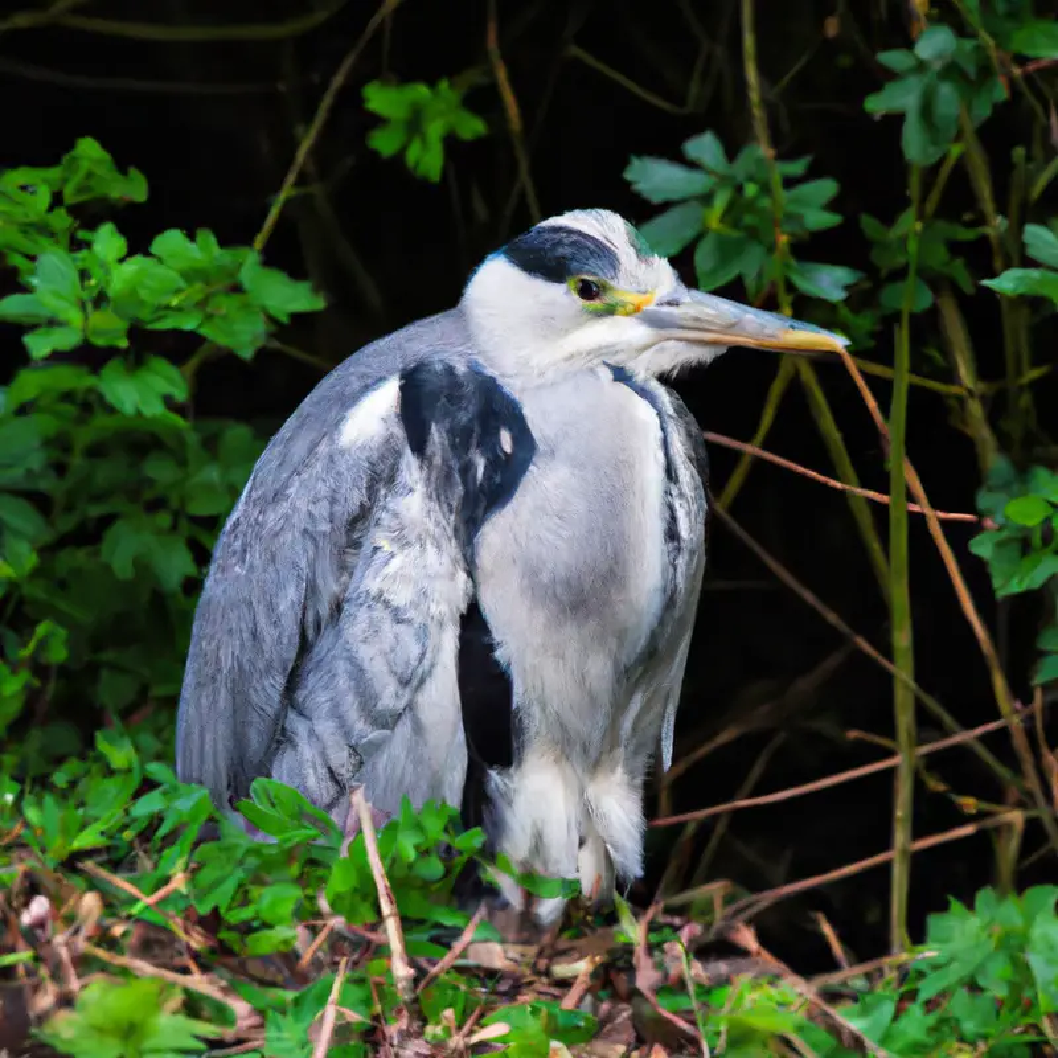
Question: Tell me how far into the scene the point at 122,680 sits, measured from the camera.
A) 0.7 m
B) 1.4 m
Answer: B

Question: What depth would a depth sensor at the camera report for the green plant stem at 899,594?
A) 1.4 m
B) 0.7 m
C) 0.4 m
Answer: A

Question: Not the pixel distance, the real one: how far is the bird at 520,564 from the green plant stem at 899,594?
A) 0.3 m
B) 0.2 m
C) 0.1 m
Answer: A

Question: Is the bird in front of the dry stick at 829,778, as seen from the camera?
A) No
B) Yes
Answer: B

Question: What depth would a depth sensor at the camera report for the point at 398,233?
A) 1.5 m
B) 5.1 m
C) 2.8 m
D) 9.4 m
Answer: A

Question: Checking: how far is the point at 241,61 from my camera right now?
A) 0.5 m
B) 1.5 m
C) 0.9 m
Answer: B

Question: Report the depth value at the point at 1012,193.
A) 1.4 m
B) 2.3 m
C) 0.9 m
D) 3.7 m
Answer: A

